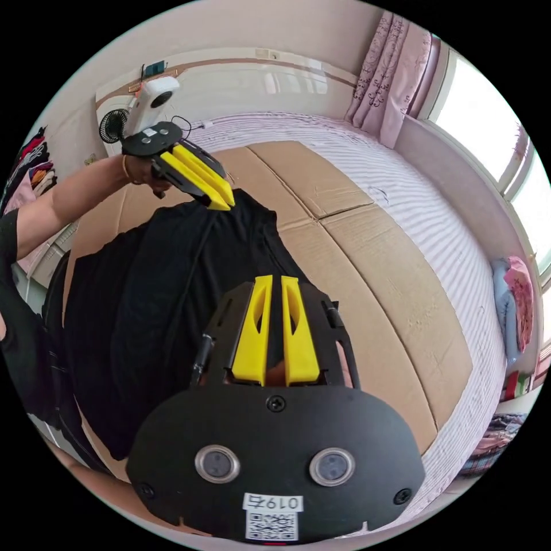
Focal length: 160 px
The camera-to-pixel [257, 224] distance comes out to 0.356 m.
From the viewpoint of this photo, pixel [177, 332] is 0.236 m away.
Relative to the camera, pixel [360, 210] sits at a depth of 0.437 m.
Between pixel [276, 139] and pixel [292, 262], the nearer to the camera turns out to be pixel [292, 262].
